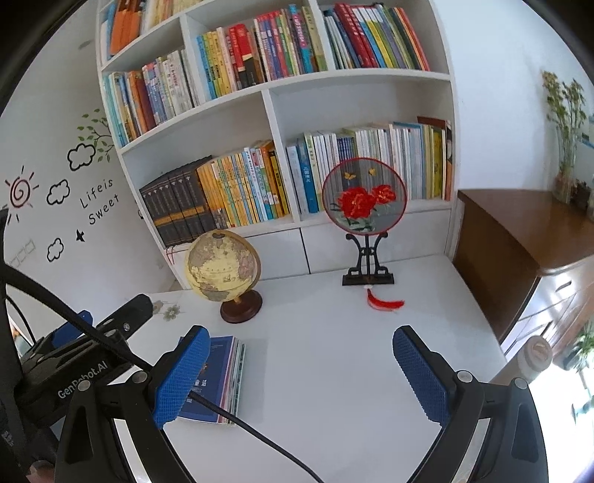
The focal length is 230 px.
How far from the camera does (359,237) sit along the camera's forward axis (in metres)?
0.598

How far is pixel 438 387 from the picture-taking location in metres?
0.066

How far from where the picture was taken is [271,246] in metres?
0.695

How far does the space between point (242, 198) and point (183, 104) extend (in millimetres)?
349

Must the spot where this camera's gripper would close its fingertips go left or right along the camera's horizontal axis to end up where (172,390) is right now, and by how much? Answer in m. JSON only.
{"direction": "left", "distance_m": 0.052}

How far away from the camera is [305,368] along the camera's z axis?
1.601ft

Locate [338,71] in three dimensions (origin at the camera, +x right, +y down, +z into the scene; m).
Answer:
(0.088, -0.443, 0.385)

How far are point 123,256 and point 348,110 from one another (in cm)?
193.8

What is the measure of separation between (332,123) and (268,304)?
2.016 ft

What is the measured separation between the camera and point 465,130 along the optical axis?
437mm

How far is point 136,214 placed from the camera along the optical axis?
1.705 m

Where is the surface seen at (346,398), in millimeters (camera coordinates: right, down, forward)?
(97, 280, 410)

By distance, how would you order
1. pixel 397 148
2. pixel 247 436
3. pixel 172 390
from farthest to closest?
pixel 397 148 → pixel 247 436 → pixel 172 390

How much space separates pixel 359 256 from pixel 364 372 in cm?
31.0

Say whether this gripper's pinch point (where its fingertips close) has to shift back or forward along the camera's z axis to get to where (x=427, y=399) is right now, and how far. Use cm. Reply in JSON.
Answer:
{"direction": "back", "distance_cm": 5.6}

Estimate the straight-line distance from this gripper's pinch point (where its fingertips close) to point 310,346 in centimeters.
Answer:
43.9

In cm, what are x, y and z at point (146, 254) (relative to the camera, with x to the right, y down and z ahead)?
(-146.0, -8.3, 182.8)

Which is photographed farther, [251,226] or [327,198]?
[251,226]

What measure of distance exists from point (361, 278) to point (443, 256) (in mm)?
320

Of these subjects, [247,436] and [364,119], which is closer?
[247,436]

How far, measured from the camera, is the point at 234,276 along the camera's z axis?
1.738 ft

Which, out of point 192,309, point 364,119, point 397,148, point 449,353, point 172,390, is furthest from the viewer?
point 192,309

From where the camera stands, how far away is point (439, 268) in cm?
63.5

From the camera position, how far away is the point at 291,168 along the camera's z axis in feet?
1.921

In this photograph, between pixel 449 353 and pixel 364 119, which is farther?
pixel 364 119

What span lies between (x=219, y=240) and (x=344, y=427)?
1.639 ft

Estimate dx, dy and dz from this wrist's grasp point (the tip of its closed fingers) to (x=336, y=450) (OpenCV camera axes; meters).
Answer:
(0.069, 0.318, 0.191)
